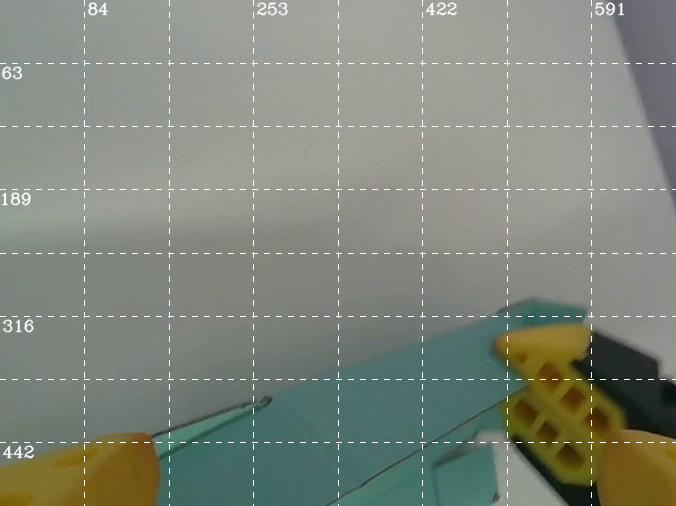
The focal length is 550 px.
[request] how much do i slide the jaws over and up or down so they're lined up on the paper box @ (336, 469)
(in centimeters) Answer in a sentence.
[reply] 0.9 centimeters to the left and 4.9 centimeters down should do it.
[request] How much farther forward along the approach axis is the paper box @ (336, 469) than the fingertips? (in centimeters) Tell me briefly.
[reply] 4.3 centimeters from the fingertips.
